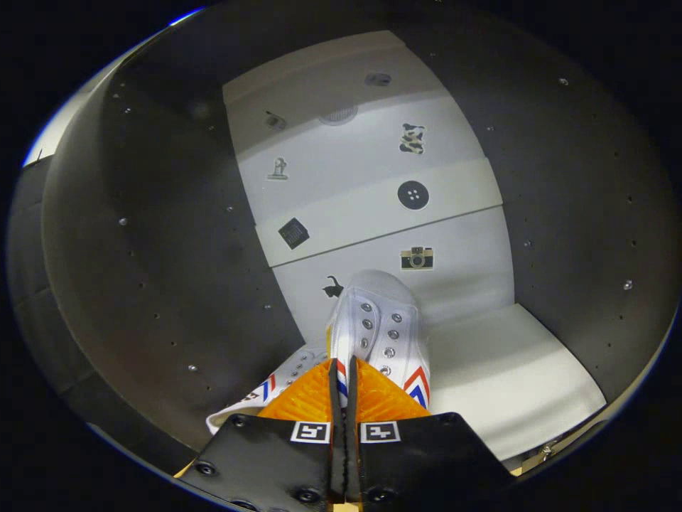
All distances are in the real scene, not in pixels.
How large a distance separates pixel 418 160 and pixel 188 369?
41.1 cm

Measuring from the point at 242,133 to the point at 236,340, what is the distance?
386 millimetres

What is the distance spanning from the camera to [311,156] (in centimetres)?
31.8

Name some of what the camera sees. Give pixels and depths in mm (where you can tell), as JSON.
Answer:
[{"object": "white shoe", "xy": [377, 327]}, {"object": "pale back panel", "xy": [356, 220], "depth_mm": 325}, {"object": "shoe cabinet", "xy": [157, 235], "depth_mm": 203}]

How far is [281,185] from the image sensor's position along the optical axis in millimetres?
340

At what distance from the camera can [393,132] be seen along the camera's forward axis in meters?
0.281

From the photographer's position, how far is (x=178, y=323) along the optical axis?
0.654 ft

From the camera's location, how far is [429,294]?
0.324 meters

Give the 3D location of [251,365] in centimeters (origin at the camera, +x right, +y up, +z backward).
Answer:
(-12.5, -16.9, -26.9)

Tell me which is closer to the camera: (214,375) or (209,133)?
(214,375)

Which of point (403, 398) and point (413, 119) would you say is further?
point (413, 119)

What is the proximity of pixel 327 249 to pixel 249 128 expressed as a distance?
28.7 centimetres

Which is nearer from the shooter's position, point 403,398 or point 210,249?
point 403,398

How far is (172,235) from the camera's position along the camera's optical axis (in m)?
0.224

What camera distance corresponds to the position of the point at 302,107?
0.983ft

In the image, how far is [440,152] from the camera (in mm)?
272

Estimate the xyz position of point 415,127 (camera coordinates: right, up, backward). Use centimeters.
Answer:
(10.3, 21.0, -27.1)

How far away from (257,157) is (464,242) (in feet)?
1.169
